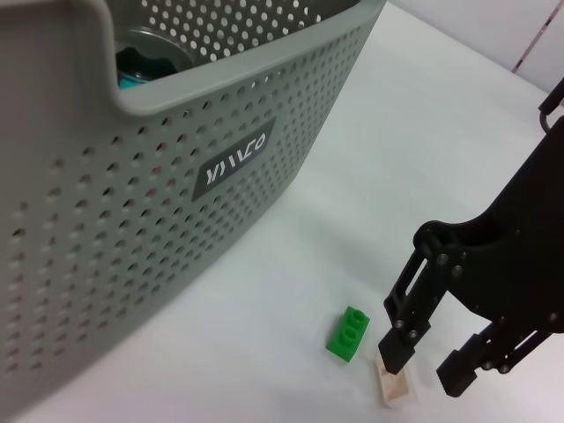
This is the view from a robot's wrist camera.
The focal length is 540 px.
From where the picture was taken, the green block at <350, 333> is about 30.9 cm away.
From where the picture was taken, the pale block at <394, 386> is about 30.2 cm away.
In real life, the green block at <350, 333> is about 3.1 cm long.
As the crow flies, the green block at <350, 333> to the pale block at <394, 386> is 3.7 cm.
